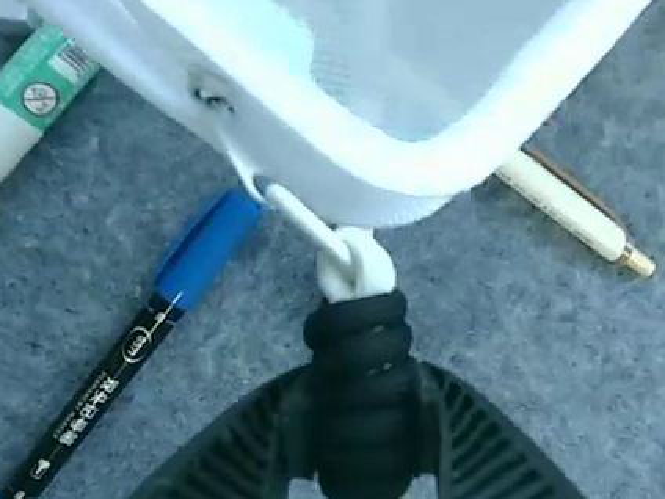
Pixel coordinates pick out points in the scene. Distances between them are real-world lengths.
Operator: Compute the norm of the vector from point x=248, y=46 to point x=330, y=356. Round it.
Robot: 0.05 metres
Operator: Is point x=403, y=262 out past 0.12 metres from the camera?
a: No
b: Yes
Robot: b
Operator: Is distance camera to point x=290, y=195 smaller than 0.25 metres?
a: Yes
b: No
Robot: a
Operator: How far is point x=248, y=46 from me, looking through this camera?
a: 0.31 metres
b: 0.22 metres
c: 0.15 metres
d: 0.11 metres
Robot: d
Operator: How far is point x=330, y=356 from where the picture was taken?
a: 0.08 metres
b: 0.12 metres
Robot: b
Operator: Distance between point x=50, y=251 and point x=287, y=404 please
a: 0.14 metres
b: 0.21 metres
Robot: a
